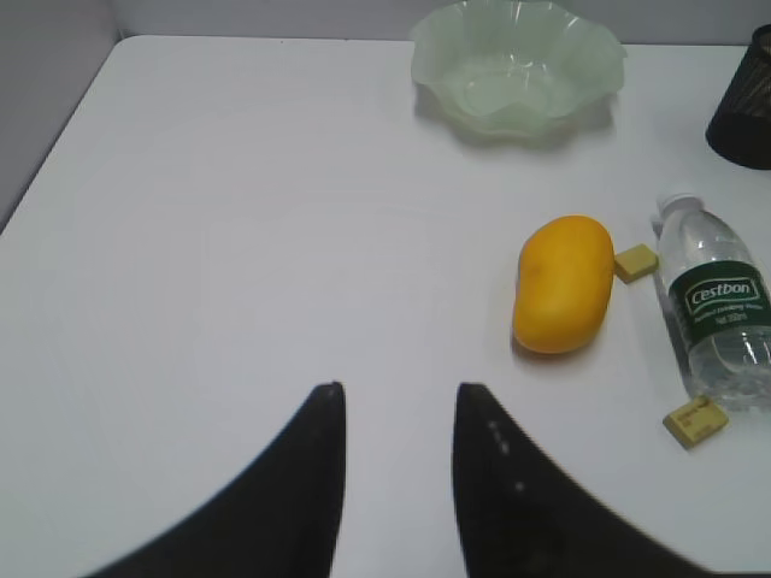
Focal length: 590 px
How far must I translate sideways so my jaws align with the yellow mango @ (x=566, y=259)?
11.8 cm to the right
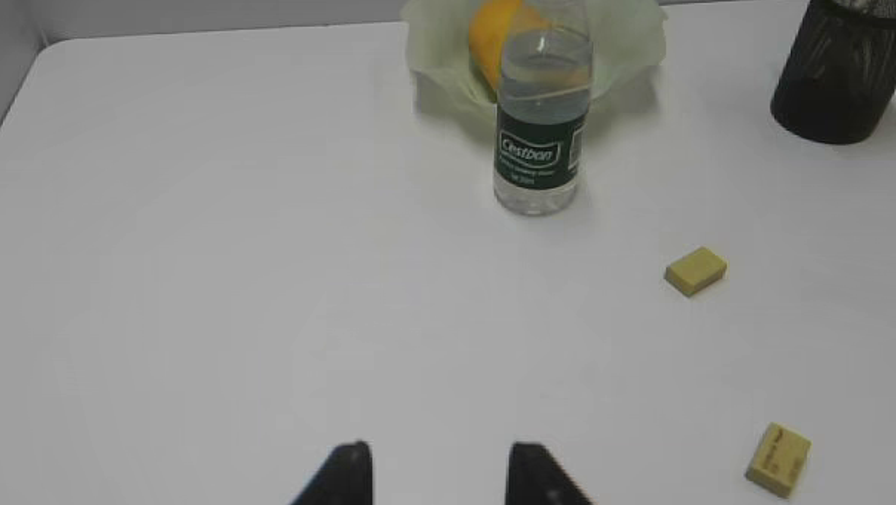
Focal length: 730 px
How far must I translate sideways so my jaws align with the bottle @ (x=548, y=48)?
6.9 cm to the right
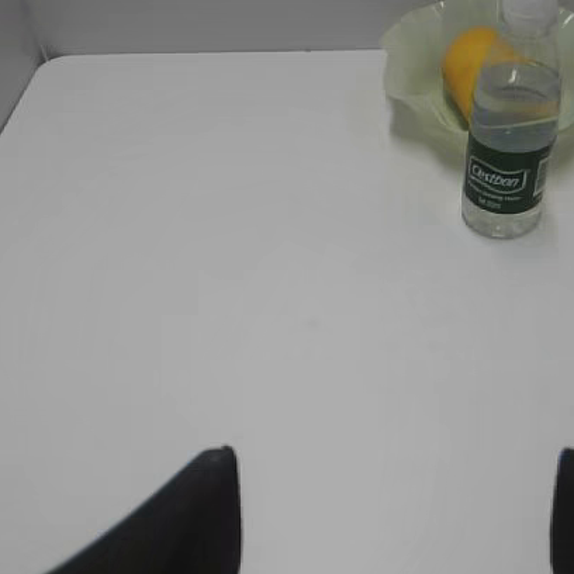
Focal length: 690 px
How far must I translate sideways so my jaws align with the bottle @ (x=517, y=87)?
8.1 cm to the right
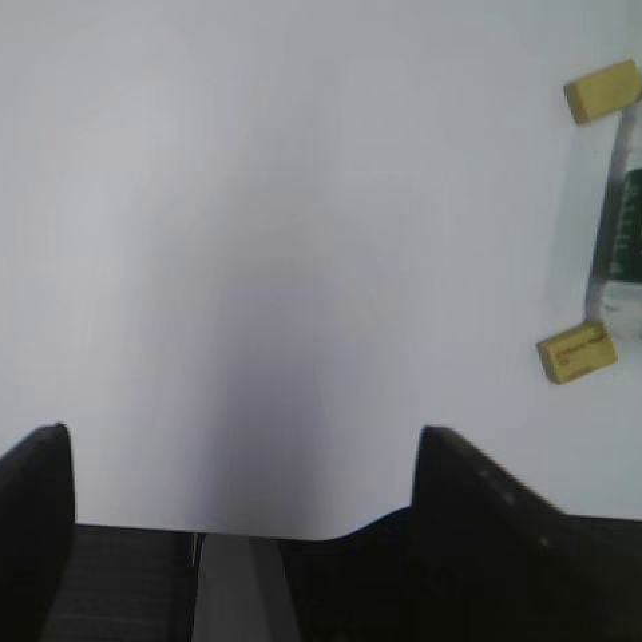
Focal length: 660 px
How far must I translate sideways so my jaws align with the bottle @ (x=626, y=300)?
18.4 cm to the right
